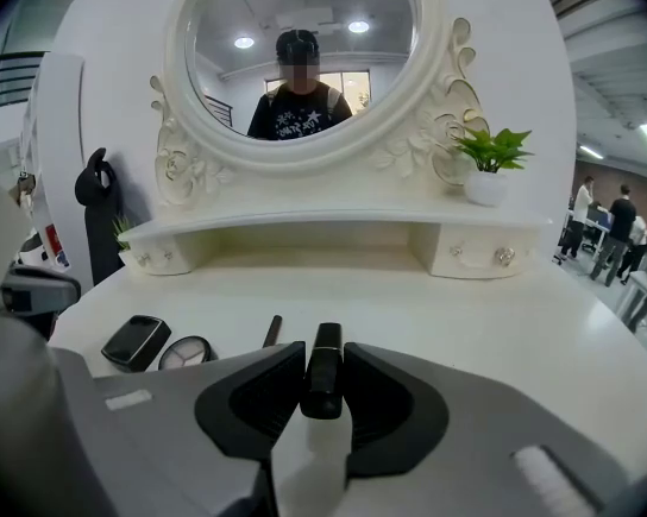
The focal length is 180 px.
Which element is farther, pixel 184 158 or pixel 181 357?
pixel 184 158

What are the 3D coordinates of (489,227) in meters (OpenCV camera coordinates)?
(0.194, -0.036, 0.163)

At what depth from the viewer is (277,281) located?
240mm

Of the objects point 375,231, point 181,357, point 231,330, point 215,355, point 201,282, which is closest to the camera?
point 181,357

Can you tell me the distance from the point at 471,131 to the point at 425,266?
0.625 ft

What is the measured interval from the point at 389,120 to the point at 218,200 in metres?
0.332

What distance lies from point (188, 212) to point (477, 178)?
1.667 ft

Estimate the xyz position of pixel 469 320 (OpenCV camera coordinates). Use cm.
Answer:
(14.4, 6.2, 14.3)

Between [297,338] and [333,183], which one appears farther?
[333,183]

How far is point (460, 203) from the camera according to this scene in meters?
0.198

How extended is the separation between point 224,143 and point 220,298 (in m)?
0.254

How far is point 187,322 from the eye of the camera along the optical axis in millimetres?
173

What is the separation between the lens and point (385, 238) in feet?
0.995

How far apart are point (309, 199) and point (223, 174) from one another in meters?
0.174

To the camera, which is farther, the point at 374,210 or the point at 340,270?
the point at 340,270

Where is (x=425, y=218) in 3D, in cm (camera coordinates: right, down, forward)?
(10.7, -4.3, 17.2)

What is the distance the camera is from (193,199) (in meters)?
0.320

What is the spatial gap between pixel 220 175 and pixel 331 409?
37.8cm

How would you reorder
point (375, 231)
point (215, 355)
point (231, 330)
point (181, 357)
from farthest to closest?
point (375, 231), point (231, 330), point (215, 355), point (181, 357)

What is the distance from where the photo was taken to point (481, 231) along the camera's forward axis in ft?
0.550

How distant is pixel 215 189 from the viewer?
0.310 meters

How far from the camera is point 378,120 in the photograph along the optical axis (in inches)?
8.47

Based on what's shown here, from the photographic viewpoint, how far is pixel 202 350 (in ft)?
0.399
